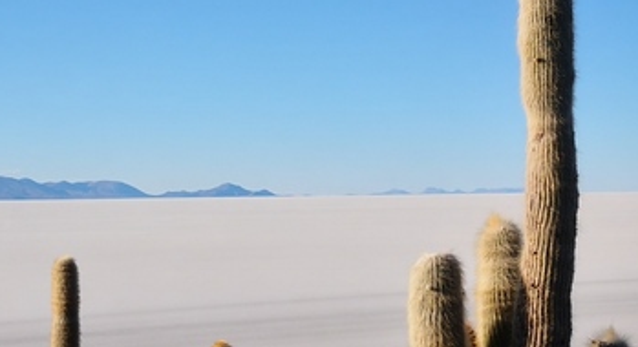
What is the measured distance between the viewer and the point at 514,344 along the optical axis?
18.3 feet

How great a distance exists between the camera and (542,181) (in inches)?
211

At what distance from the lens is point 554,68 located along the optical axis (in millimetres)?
5432

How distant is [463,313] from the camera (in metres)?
6.07

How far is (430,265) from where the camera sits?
5.99m

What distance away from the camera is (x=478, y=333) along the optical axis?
718 centimetres

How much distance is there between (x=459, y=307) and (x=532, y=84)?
50.4 inches

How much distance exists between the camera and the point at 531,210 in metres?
5.44

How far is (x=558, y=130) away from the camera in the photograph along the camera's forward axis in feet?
17.7

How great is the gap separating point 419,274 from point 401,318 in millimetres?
15665

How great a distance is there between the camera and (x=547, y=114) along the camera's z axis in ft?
17.7

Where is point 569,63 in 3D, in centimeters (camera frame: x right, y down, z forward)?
(121, -54, 549)

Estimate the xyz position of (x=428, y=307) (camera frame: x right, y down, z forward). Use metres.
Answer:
(0.56, 0.69, 5.89)

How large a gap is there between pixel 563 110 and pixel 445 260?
3.64 feet

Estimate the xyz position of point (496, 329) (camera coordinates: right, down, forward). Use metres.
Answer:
(1.07, 0.94, 6.96)
